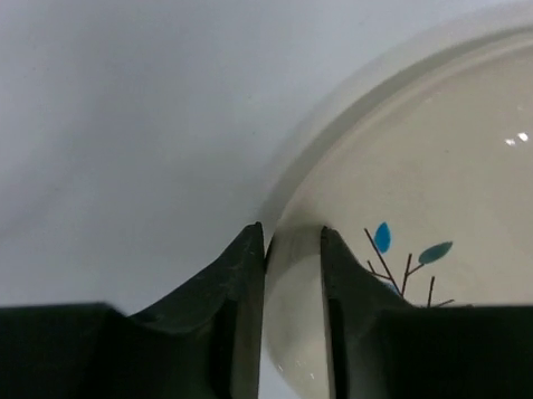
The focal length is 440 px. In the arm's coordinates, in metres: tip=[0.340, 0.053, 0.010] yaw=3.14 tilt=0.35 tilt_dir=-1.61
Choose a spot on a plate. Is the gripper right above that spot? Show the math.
Plate: pixel (494, 161)
Going straight down, the gripper lands at: (298, 233)
Error right in the picture ~ 0.063 m
Error up in the picture ~ 0.027 m
Picture right, in the arm's axes = (cos(yaw), sin(yaw)) = (cos(3.14), sin(3.14)) = (-1.000, 0.002)
Picture up, in the arm's axes = (-sin(yaw), cos(yaw)) = (-0.002, -1.000)
Move = error right * picture right + error up * picture up = 0.063 * (-1.000, 0.002) + 0.027 * (-0.002, -1.000) = (-0.063, -0.027) m
New position = tip + move = (0.340, 0.053) + (-0.063, -0.027) = (0.277, 0.026) m
Length of the move = sqrt((-0.063)**2 + (-0.027)**2) = 0.069 m
Lined up (within 0.02 m)? 0.069 >= 0.02, so no
